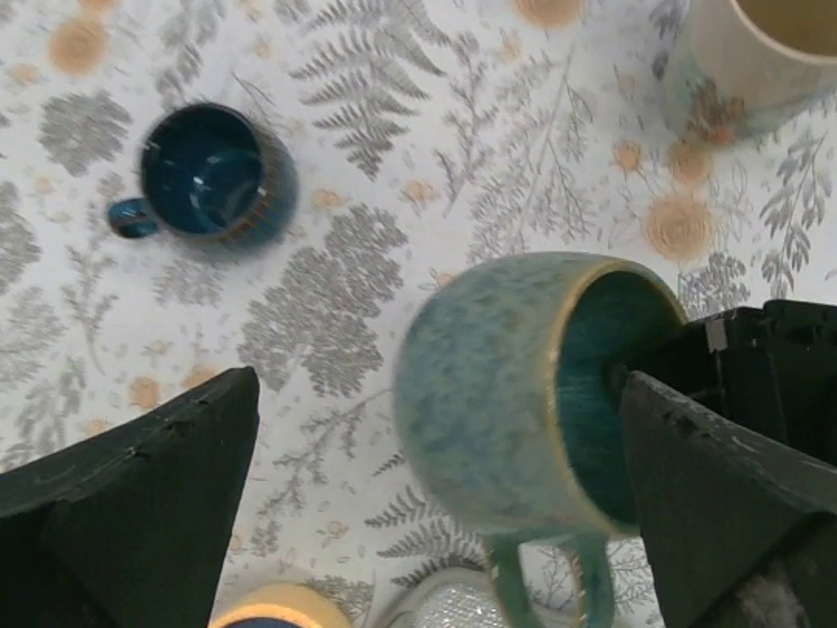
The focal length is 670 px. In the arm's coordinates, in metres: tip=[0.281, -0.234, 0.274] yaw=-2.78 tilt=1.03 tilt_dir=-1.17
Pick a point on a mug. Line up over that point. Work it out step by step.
Mug: pixel (520, 334)
Spot straight below the gripper: (450, 389)
Gap right in the picture: about 0.022 m
Gap up in the picture: about 0.016 m
Picture right, in the arm's axes = (cos(yaw), sin(yaw)) = (cos(-2.78), sin(-2.78)) = (-0.935, -0.354)
Picture up, in the arm's axes = (-sin(yaw), cos(yaw)) = (0.354, -0.935)
Move = gap right * picture right + gap up * picture up = 0.022 * (-0.935, -0.354) + 0.016 * (0.354, -0.935) = (-0.015, -0.023) m
Goal = tip + move = (0.281, -0.234) + (-0.015, -0.023) = (0.266, -0.257) m
Length of the move = sqrt((-0.015)^2 + (-0.023)^2) = 0.027 m
Lined up already (within 0.02 m)? 0.027 >= 0.02, so no
